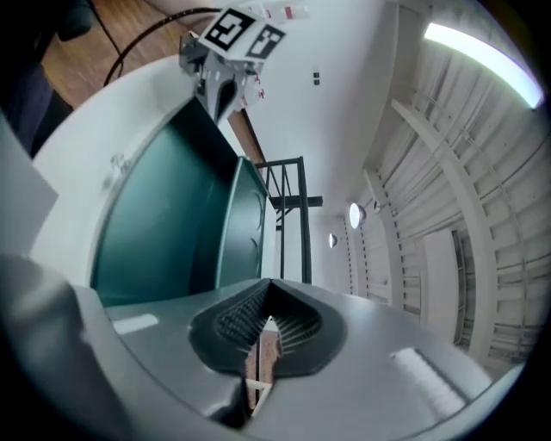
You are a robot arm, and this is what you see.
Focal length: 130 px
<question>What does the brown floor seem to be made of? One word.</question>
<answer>Wood</answer>
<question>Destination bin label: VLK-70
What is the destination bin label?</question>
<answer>The destination bin label is VLK-70.</answer>
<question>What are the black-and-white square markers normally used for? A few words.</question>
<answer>Visual position tracking</answer>
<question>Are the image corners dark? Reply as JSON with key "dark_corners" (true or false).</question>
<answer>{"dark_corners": true}</answer>
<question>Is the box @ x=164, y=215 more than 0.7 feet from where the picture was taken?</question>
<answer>no</answer>
